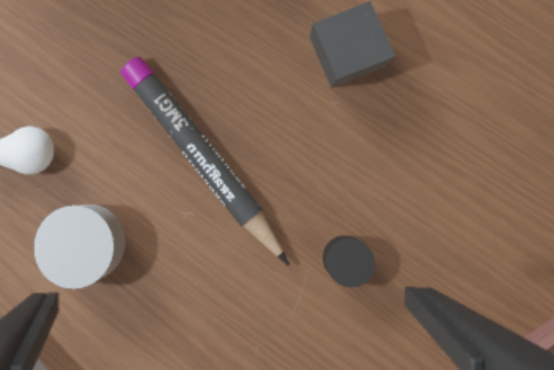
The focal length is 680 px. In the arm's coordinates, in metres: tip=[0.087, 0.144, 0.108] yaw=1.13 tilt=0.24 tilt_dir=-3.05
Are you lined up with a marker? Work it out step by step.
Marker: at (200, 153)
Going straight down, the gripper lands at: (250, 236)
Error right in the image ≈ -0.021 m
Error up in the image ≈ 0.037 m
Image right, in the arm's axes = (cos(yaw), sin(yaw)) = (cos(1.13), sin(1.13)) = (0.427, 0.904)
Image up, in the arm's axes = (-sin(yaw), cos(yaw)) = (-0.904, 0.427)
Move = error right * image right + error up * image up = -0.021 * (0.427, 0.904) + 0.037 * (-0.904, 0.427) = (-0.042, -0.003) m
Target = tip + move = (0.087, 0.144) + (-0.042, -0.003) = (0.045, 0.141) m
Distance to move = sqrt((-0.042)^2 + (-0.003)^2) = 0.042 m
Lined up (within 0.02 m)? 0.042 >= 0.02, so no
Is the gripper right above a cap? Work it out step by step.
Cap: at (348, 262)
Going straight down, the gripper lands at: (250, 236)
Error right in the image ≈ 0.042 m
Error up in the image ≈ -0.010 m
Image right, in the arm's axes = (cos(yaw), sin(yaw)) = (cos(1.13), sin(1.13)) = (0.427, 0.904)
Image up, in the arm's axes = (-sin(yaw), cos(yaw)) = (-0.904, 0.427)
Move = error right * image right + error up * image up = 0.042 * (0.427, 0.904) + (-0.010) * (-0.904, 0.427) = (0.027, 0.034) m
Target = tip + move = (0.087, 0.144) + (0.027, 0.034) = (0.114, 0.178) m
Distance to move = sqrt(0.027^2 + 0.034^2) = 0.043 m
Lined up (within 0.02 m)? 0.043 >= 0.02, so no
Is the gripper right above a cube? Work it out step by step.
Cube: at (351, 44)
Going straight down, the gripper lands at: (250, 236)
Error right in the image ≈ 0.045 m
Error up in the image ≈ 0.082 m
Image right, in the arm's axes = (cos(yaw), sin(yaw)) = (cos(1.13), sin(1.13)) = (0.427, 0.904)
Image up, in the arm's axes = (-sin(yaw), cos(yaw)) = (-0.904, 0.427)
Move = error right * image right + error up * image up = 0.045 * (0.427, 0.904) + 0.082 * (-0.904, 0.427) = (-0.055, 0.076) m
Target = tip + move = (0.087, 0.144) + (-0.055, 0.076) = (0.032, 0.220) m
Distance to move = sqrt((-0.055)^2 + 0.076^2) = 0.094 m
Lined up (within 0.02 m)? 0.094 >= 0.02, so no
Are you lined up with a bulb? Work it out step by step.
Bulb: at (16, 151)
Going straight down, the gripper lands at: (250, 236)
Error right in the image ≈ -0.103 m
Error up in the image ≈ 0.038 m
Image right, in the arm's axes = (cos(yaw), sin(yaw)) = (cos(1.13), sin(1.13)) = (0.427, 0.904)
Image up, in the arm's axes = (-sin(yaw), cos(yaw)) = (-0.904, 0.427)
Move = error right * image right + error up * image up = -0.103 * (0.427, 0.904) + 0.038 * (-0.904, 0.427) = (-0.078, -0.077) m
Target = tip + move = (0.087, 0.144) + (-0.078, -0.077) = (0.009, 0.067) m
Distance to move = sqrt((-0.078)^2 + (-0.077)^2) = 0.110 m
Lined up (within 0.02 m)? 0.110 >= 0.02, so no
